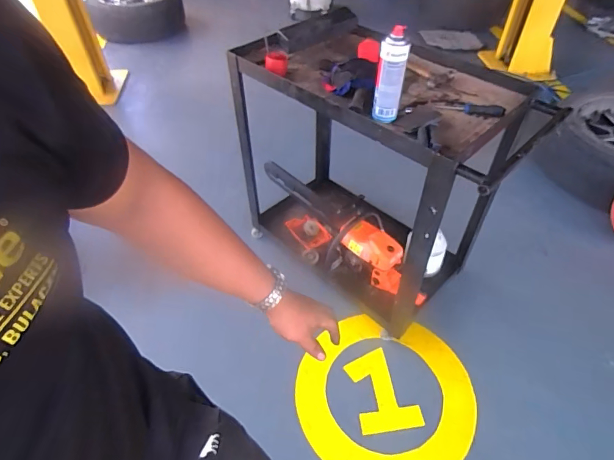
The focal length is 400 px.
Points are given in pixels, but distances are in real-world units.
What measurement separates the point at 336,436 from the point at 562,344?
958 mm

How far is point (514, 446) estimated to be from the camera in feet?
4.26

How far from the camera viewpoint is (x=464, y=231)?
1.62 metres

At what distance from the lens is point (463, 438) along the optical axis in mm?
1253

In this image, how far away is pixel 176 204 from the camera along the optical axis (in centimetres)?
46.2

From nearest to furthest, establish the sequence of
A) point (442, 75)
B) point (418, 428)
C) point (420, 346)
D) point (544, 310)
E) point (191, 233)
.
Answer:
point (191, 233) < point (442, 75) < point (418, 428) < point (420, 346) < point (544, 310)

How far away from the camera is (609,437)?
1289 millimetres

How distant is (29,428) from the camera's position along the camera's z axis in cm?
28.0

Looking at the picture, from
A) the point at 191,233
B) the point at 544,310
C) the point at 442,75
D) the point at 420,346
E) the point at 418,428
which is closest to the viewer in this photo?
the point at 191,233

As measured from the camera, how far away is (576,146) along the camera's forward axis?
1.84 m

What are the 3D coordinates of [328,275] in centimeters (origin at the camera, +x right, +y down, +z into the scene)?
(8.9, 18.6, 164.8)

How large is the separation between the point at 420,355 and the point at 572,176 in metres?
1.15

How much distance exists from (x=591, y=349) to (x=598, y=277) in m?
0.33

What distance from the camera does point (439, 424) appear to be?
128.8 cm

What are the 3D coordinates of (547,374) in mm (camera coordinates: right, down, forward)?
(884, 530, 1476)

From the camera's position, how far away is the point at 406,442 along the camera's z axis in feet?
4.14

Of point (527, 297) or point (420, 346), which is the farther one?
point (527, 297)

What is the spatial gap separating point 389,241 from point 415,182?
1.656ft

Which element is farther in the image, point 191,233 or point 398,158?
point 398,158

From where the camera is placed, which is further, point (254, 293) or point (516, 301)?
point (516, 301)

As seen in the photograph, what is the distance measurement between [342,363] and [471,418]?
445 millimetres

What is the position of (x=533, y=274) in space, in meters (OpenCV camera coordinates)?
(0.970, 0.192, 1.724)

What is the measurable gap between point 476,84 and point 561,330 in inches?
41.48
